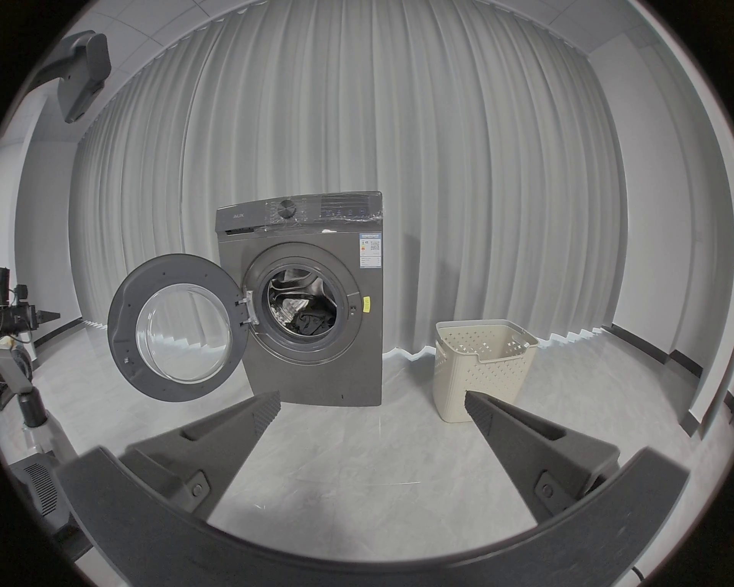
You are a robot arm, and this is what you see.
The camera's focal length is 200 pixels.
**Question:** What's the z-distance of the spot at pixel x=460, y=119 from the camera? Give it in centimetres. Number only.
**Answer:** 77.5

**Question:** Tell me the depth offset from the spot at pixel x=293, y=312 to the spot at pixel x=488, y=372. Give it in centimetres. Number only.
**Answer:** -38.7

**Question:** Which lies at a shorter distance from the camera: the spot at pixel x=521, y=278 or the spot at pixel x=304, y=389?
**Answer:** spot at pixel x=304, y=389

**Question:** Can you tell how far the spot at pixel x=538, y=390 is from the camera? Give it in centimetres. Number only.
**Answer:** 74.3

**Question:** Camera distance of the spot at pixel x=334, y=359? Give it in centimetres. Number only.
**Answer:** 71.5

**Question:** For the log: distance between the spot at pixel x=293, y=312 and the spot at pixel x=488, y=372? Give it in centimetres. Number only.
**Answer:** 89.9

